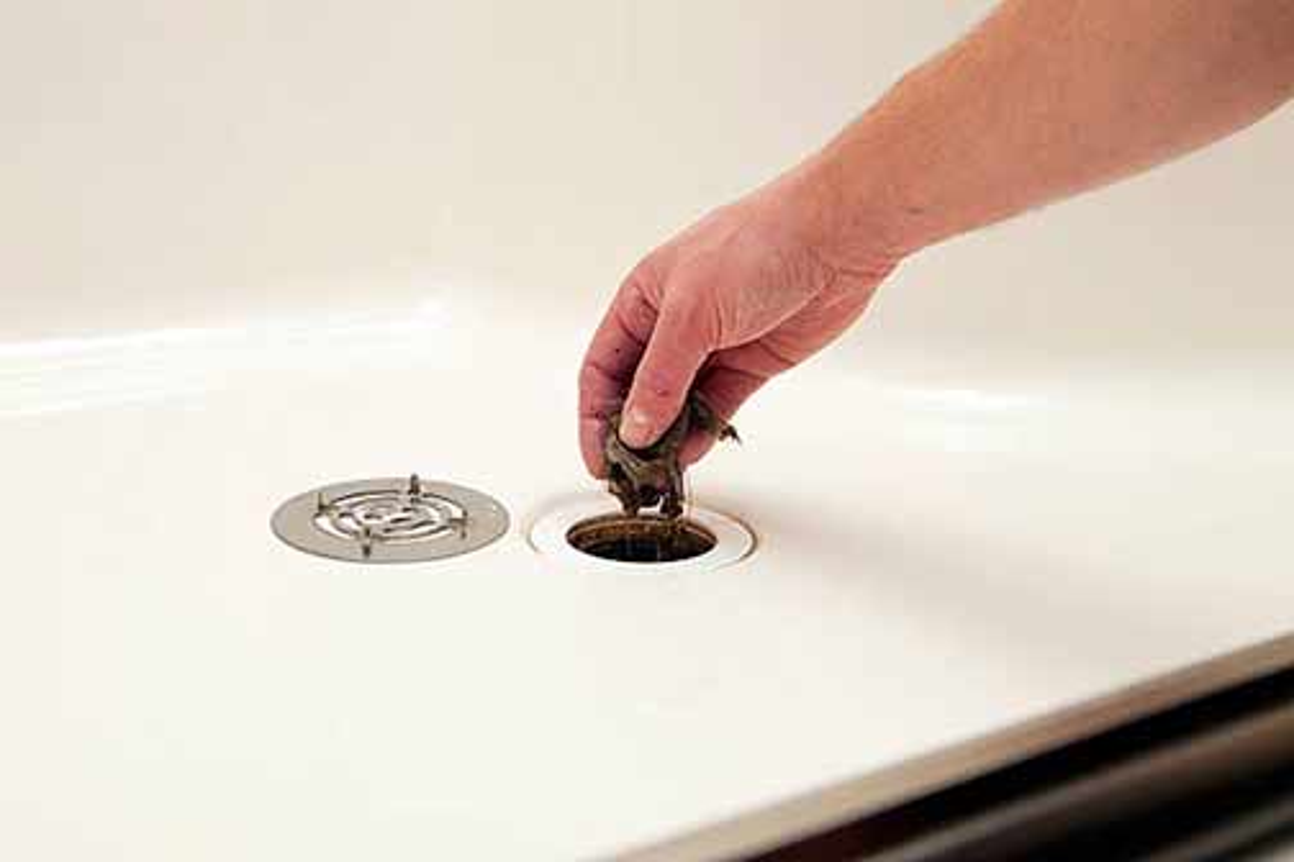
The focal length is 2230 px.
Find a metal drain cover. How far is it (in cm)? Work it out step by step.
Position in the image: (391, 522)
Edges: (273, 522), (507, 519)
Apparent size = sqrt((507 - 273)^2 + (522 - 519)^2) = 234 px
Real size: about 11.0 cm
Distance from the camera = focal length * real size / apparent size = 2230 * 11.0 / 234 = 104.8 cm
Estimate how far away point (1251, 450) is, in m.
1.143
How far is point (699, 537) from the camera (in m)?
1.051
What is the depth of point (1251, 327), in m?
1.171
